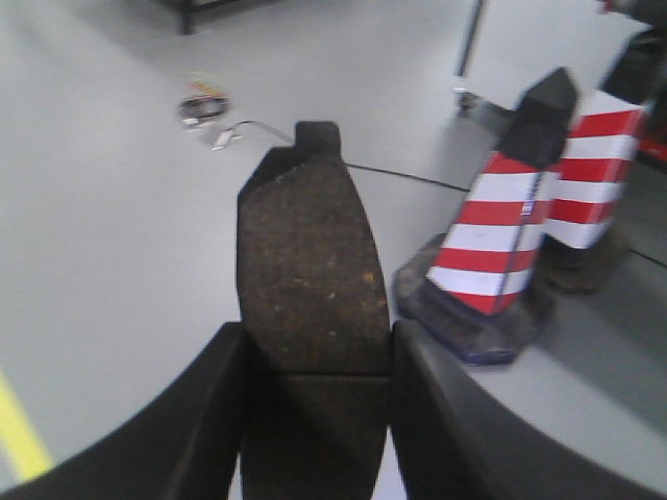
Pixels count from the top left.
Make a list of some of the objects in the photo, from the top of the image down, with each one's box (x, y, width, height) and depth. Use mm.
1. red white striped post: [541, 30, 124, 262]; 1427 mm
2. red white striped post: [395, 69, 181, 295]; 1248 mm

